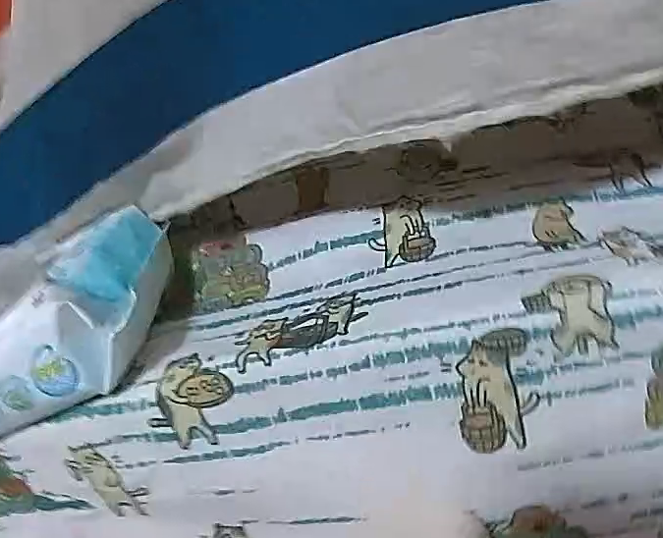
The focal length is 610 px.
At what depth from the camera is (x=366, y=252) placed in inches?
12.40

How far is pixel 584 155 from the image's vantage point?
1.050 feet

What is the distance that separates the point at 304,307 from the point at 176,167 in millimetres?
110

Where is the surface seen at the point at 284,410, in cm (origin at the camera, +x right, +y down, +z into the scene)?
(-2.1, 5.9, 25.2)

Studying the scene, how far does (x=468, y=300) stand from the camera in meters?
0.241

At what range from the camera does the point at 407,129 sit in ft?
0.820

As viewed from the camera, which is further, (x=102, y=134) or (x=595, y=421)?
(x=102, y=134)

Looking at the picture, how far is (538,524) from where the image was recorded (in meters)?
0.255

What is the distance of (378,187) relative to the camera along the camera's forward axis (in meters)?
0.364

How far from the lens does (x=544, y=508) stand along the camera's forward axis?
0.250 metres

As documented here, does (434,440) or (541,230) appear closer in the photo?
(434,440)

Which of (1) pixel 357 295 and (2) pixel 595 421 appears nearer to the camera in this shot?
(2) pixel 595 421

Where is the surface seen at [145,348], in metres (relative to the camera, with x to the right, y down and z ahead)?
(-0.099, 0.037, 0.309)

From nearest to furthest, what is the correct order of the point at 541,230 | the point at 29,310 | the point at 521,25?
the point at 521,25
the point at 29,310
the point at 541,230

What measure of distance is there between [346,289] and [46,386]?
0.494 ft

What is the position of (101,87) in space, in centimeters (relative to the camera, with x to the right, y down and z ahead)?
(-11.7, -9.6, 28.2)

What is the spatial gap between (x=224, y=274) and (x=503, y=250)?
0.158 metres

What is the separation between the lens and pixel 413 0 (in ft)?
0.740

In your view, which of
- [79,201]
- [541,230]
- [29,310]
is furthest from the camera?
[79,201]

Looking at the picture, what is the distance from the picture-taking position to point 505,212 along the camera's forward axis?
30.2cm

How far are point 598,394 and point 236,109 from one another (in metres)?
0.213

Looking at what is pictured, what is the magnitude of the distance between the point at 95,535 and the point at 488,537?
0.221 meters

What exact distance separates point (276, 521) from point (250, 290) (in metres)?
0.125
